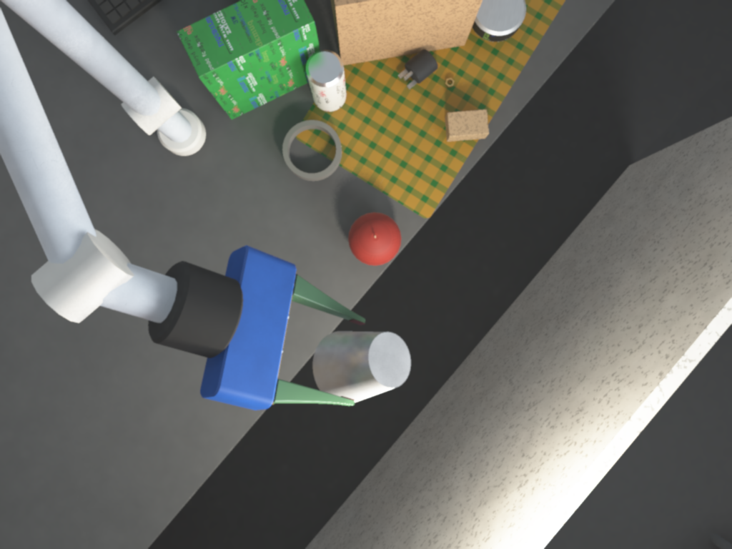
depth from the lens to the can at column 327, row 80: 36 inches.
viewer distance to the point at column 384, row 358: 26 inches.
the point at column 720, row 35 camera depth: 77 inches.
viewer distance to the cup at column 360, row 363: 26 inches.
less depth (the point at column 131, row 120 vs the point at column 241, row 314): The point at column 241, row 314.
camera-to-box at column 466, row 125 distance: 40 inches.
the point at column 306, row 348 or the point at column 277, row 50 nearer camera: The point at column 277, row 50.
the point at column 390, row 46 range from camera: 40 inches.
